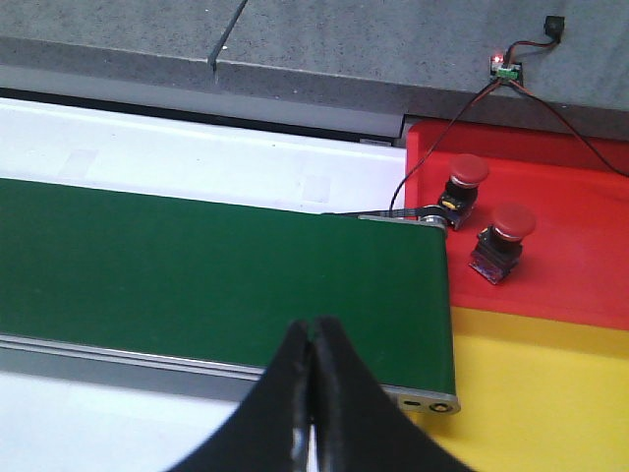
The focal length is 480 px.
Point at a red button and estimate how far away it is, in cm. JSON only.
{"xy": [514, 220], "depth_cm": 42.2}
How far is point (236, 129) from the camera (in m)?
0.611
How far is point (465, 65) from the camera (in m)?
0.550
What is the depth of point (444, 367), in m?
0.344
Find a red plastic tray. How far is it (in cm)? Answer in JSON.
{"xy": [571, 275], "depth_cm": 47.9}
